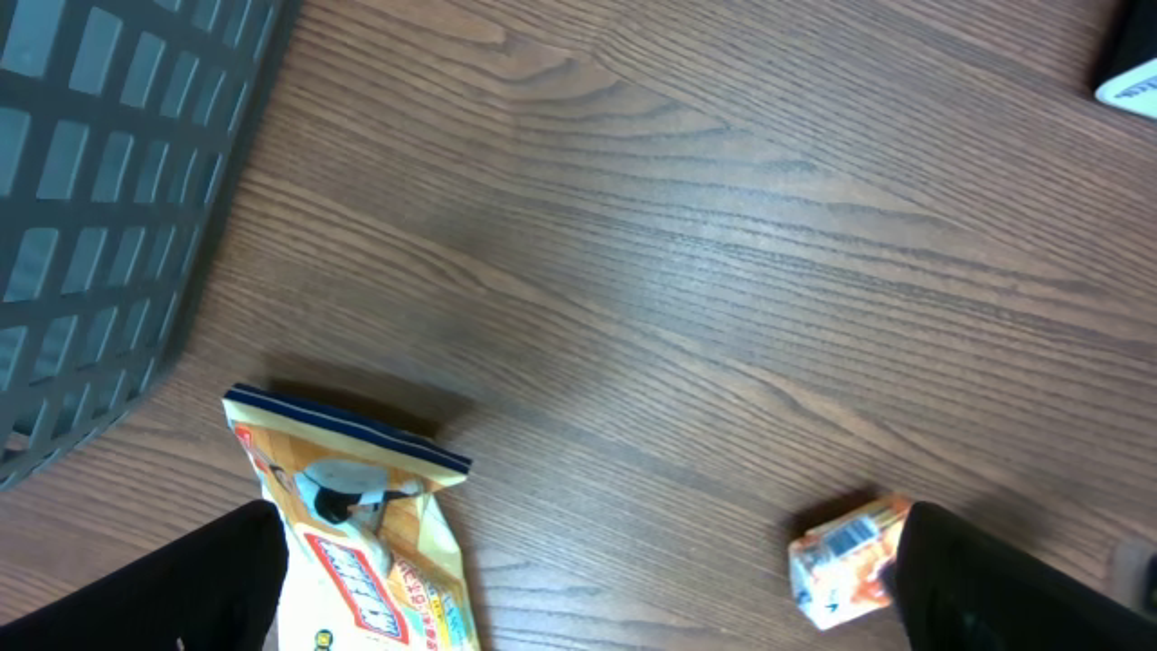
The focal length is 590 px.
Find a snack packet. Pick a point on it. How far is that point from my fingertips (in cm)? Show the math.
Where the fingertips would meet: at (574, 535), depth ≈ 9.5 cm
Snack packet: at (841, 554), depth ≈ 33.2 cm
Ahead = object depth - fingertip depth = 33.2 - 9.5 = 23.7 cm
Right of the fingertips ≈ 15.0 cm
Down from the fingertips ≈ 9.6 cm
Total distance = sqrt(ahead^2 + right^2 + down^2) = sqrt(23.7^2 + 15.0^2 + 9.6^2) = 29.6 cm
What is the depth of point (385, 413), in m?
0.35
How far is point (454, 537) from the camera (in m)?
0.36
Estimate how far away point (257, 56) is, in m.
0.28
